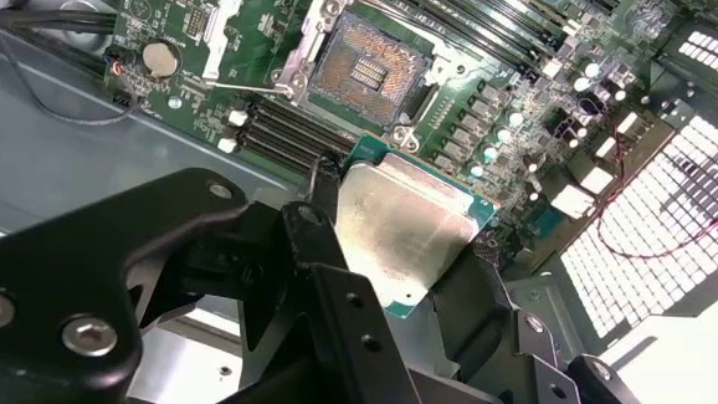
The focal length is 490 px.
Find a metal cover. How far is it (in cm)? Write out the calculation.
Pixel: (404, 224)
Endpoints: (344, 180), (448, 267)
Apparent span = √((448 - 344)² + (267 - 180)²) = 136 px
Physical span ≈ 4.2 cm
Depth = focal length × physical span / apparent span = 490 × 4.2 / 136 = 15.1 cm
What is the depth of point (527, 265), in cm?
34.7
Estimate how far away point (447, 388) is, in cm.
9.0
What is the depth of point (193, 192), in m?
0.100
